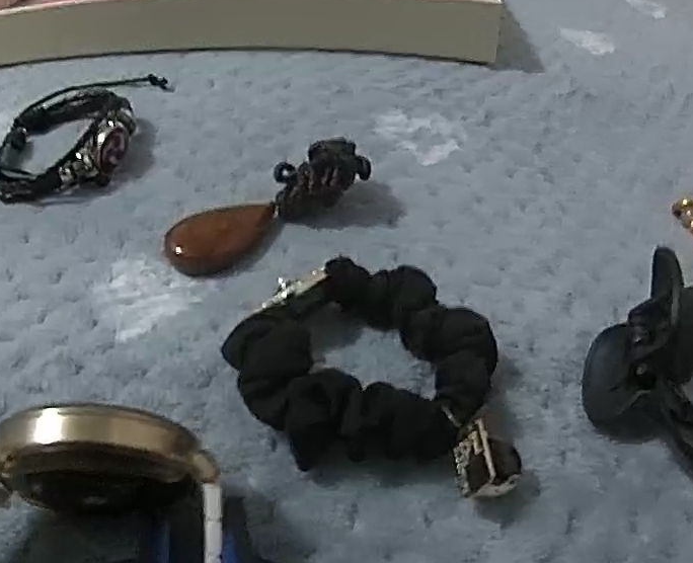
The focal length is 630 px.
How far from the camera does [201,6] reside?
287mm

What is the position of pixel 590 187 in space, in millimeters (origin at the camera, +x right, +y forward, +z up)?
(99, 235, 38)

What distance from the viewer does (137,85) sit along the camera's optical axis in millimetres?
279

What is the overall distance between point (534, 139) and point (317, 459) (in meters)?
0.181

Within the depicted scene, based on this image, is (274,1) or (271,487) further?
(274,1)

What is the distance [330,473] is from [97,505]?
0.169 feet

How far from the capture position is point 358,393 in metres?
0.133

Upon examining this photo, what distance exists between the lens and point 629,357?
146 mm

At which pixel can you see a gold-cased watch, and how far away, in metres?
[103,444], 0.097 metres

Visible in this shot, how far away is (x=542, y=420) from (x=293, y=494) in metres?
0.066

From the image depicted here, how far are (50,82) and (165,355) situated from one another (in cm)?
20.4

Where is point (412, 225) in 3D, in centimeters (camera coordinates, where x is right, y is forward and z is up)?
(2.3, 20.8, 1.9)

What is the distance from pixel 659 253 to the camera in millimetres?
142

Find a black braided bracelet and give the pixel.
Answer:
[68,150]

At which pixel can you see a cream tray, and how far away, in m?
(189, 38), 0.300 m

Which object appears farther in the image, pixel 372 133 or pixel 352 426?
pixel 372 133

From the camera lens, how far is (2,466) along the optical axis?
97mm

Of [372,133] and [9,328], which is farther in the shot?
[372,133]

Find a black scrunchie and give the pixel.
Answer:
(352, 368)

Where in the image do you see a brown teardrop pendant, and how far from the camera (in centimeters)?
(220,236), 19.1 centimeters

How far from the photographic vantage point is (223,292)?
7.11 inches

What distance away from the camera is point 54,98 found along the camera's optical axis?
0.886ft
